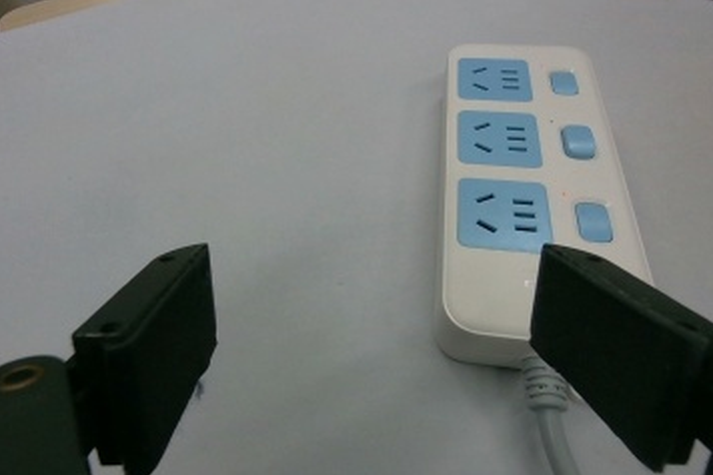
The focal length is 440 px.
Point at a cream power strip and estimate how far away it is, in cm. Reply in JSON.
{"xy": [533, 191], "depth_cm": 17.1}
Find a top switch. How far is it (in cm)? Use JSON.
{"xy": [563, 79], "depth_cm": 20.8}
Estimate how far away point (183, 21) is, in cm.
32.0
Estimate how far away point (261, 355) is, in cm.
16.8
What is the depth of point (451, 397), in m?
0.154
